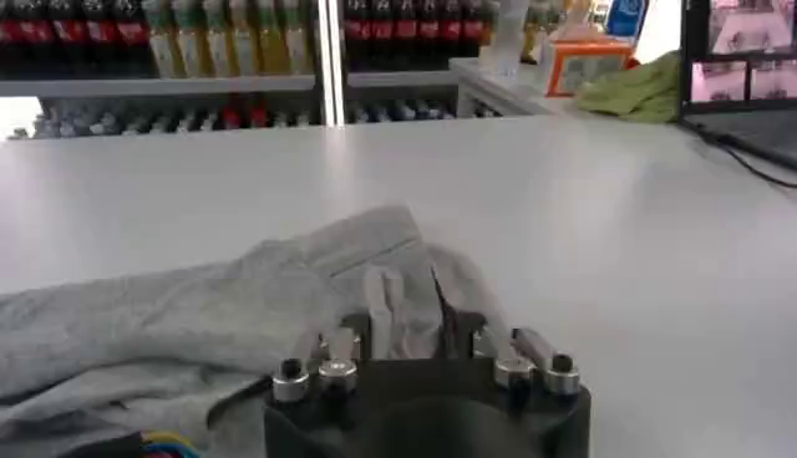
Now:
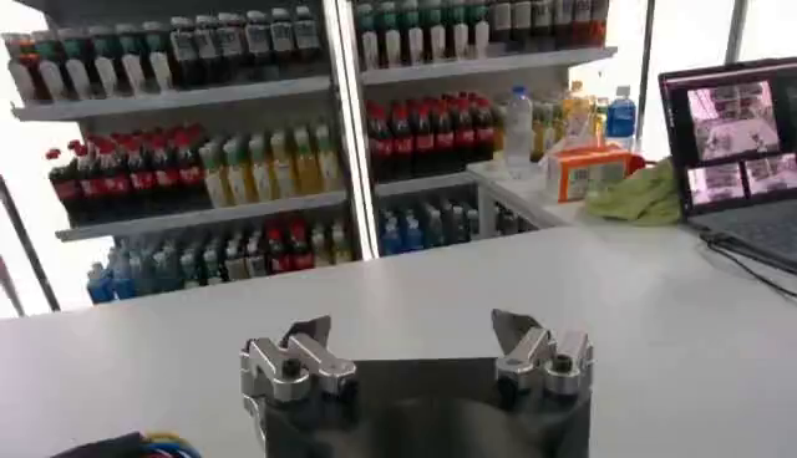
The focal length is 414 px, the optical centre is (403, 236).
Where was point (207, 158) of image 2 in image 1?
[152, 14]
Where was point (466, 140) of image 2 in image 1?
[451, 32]
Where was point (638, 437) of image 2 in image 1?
[623, 296]
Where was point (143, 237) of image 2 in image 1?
[78, 107]
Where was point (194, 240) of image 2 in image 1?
[140, 116]
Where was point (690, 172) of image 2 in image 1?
[695, 66]
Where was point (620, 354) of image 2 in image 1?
[607, 224]
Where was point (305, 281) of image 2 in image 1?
[257, 138]
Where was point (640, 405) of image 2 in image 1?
[627, 268]
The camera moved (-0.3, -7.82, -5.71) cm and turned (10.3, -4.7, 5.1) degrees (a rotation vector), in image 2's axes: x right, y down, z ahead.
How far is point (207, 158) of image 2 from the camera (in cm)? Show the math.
Same point in image 1: (152, 14)
Lens distortion: small
Corrected for the turn = (152, 14) rotated by (-10.3, 4.7, -5.1) degrees = (198, 128)
Parallax in y = 128 − 158 = -30 px
Pixels from centre = 128 − 236 = -108 px
Depth = (focal length × move down − pixels from centre × move ahead) ÷ parallax = (414 × (-7.82) − (-108) × (-5.71)) ÷ (-30) = (-3237.48 − 616.68) ÷ (-30) = -3854.16 ÷ (-30) = 128.5 cm
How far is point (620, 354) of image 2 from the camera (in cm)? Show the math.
Same point in image 1: (607, 224)
Lens distortion: small
Corrected for the turn = (607, 224) rotated by (-10.3, 4.7, -5.1) degrees = (654, 279)
Parallax in y = 279 − 354 = -75 px
Pixels from centre = 279 − 236 = 43 px
Depth = (focal length × move down − pixels from centre × move ahead) ÷ parallax = (414 × (-7.82) − 43 × (-5.71)) ÷ (-75) = (-3237.48 − (-245.53)) ÷ (-75) = -2991.95 ÷ (-75) = 39.9 cm
